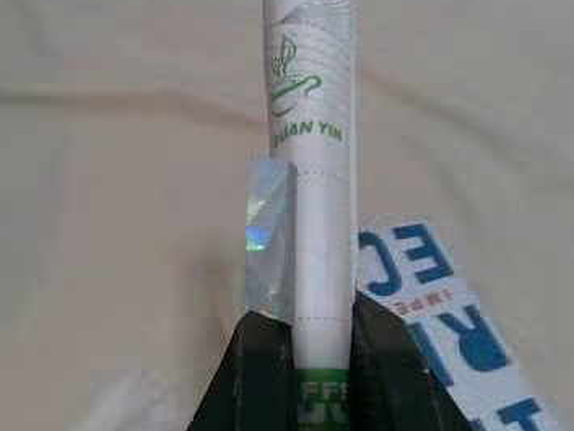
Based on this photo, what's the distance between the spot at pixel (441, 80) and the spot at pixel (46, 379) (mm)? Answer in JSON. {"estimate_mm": 355}
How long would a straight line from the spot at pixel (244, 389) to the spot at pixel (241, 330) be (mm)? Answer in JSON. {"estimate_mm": 13}
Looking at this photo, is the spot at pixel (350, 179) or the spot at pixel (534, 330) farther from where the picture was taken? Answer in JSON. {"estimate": "spot at pixel (534, 330)"}
